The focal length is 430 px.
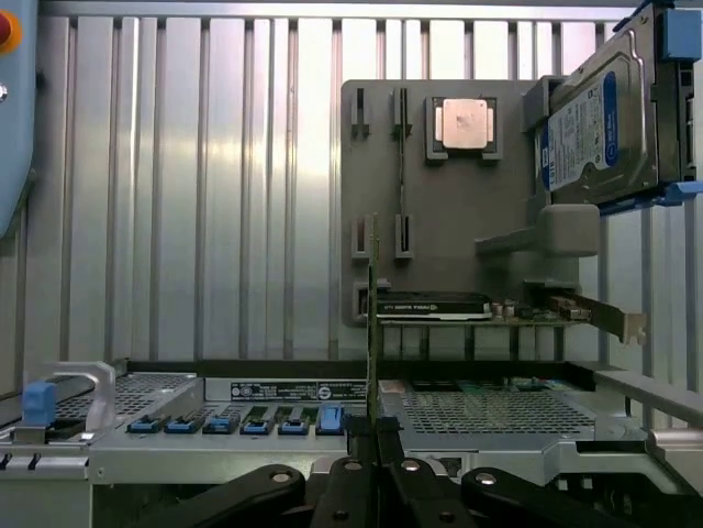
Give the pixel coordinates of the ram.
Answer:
[375, 319]

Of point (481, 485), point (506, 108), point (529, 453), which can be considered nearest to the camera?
point (481, 485)

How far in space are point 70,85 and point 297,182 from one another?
22.3 centimetres

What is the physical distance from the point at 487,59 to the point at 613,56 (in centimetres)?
14.6

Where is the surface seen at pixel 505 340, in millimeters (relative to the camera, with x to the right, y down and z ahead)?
(138, 63, 383)

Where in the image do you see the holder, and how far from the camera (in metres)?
(441, 220), 0.374 metres

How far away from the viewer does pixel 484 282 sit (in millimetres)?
373

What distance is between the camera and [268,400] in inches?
14.22

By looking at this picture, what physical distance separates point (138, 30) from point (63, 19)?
68 mm

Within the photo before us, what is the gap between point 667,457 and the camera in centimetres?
21.4

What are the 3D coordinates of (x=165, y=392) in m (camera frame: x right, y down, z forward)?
(-0.135, 0.089, 0.313)

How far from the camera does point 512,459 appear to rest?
210mm

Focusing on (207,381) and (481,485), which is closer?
(481,485)

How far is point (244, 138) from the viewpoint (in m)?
0.386

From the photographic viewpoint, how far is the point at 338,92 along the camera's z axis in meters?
0.388

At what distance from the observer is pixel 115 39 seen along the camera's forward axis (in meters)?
0.389

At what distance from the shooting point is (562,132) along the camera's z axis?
1.054ft

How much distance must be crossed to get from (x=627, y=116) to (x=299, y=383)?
298 mm

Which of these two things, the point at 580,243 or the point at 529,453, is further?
the point at 580,243
